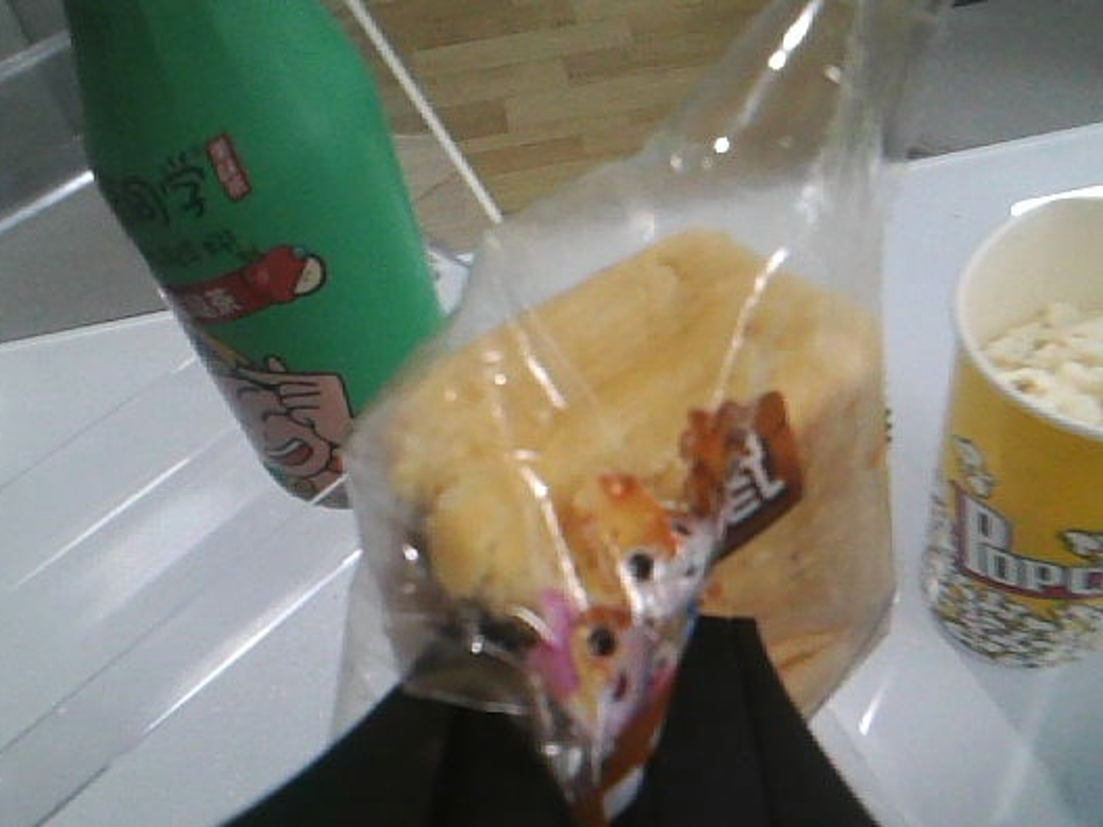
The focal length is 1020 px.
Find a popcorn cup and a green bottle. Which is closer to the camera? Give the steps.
Popcorn cup: at (1060, 512), depth: about 35.5 cm
Green bottle: at (239, 147), depth: about 20.9 cm
Depths: 20.9 < 35.5
Closer to the camera: green bottle
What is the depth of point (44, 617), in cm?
53.4
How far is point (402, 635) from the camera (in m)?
0.099
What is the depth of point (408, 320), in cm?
26.3
